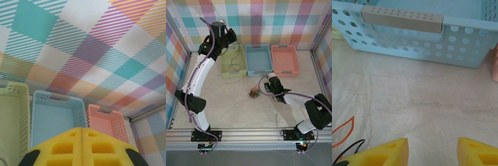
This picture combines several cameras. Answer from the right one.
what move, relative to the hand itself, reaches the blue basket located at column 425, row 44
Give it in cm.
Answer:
You'd move 0.9 centimeters to the left, 4.3 centimeters up and 11.6 centimeters forward.
